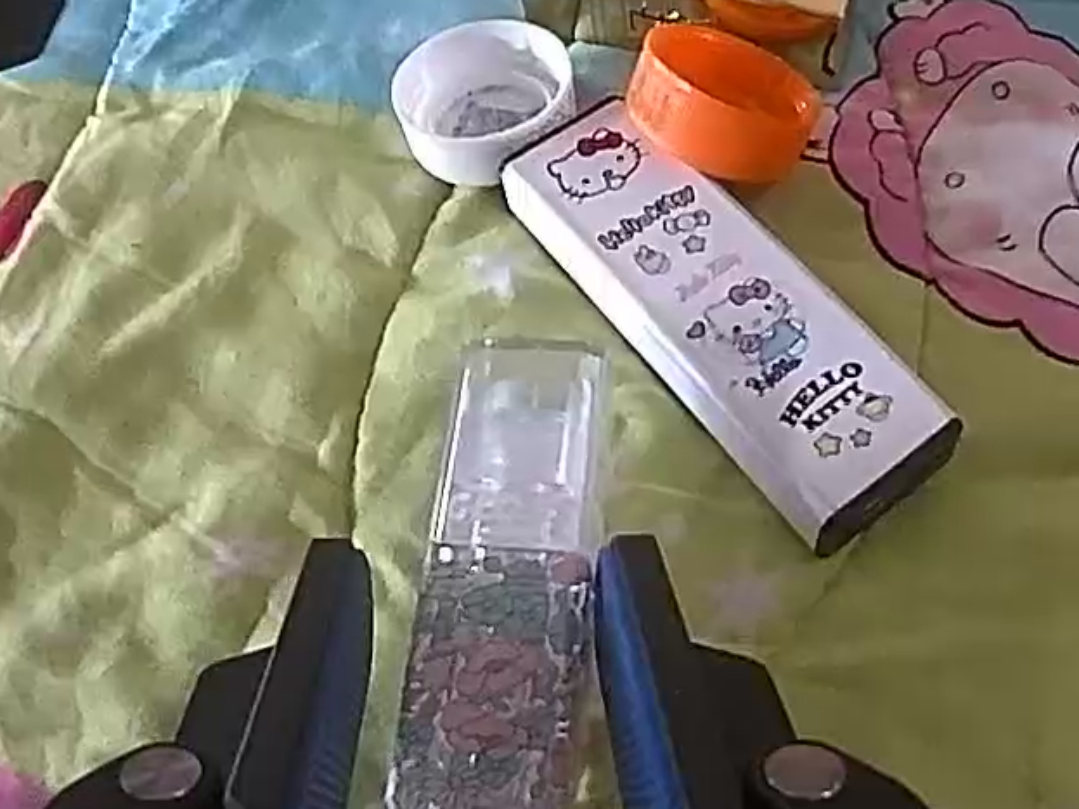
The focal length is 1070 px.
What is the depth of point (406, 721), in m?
0.113
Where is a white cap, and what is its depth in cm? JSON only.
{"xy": [484, 94], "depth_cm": 17.8}
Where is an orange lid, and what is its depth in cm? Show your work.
Location: (717, 104)
Edge pixels: (634, 65), (806, 145)
Size in the image = √((806 - 634)² + (145 - 65)²) = 190 px
Physical size ≈ 2.9 cm
Depth = focal length · physical size / size in the image = 1070 · 2.9 / 190 = 16.3 cm
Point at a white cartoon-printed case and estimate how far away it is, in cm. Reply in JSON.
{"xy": [726, 324], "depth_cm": 14.4}
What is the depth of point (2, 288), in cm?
18.3
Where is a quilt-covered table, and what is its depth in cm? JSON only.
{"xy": [193, 333], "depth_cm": 17.1}
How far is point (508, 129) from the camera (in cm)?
17.4
